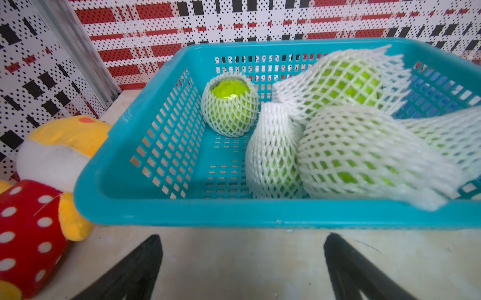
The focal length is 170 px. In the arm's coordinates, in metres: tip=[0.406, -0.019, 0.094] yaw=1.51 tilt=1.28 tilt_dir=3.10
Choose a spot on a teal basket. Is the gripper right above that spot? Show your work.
Teal basket: pixel (233, 213)
Going straight down, the gripper lands at: (243, 243)
Offset right in the picture ~ -0.003 m
Offset up in the picture ~ 0.005 m
Picture right, in the arm's axes = (cos(yaw), sin(yaw)) = (cos(1.51), sin(1.51)) = (0.061, 0.998)
Picture up, in the arm's axes = (-sin(yaw), cos(yaw)) = (-0.998, 0.061)
Move = offset right * picture right + offset up * picture up = -0.003 * (0.061, 0.998) + 0.005 * (-0.998, 0.061) = (-0.005, -0.003) m
New position = tip + move = (0.406, -0.019) + (-0.005, -0.003) = (0.401, -0.022) m
Length of the move = sqrt((-0.005)**2 + (-0.003)**2) = 0.006 m
Lined up (within 0.02 m)? 0.006 < 0.02, so yes
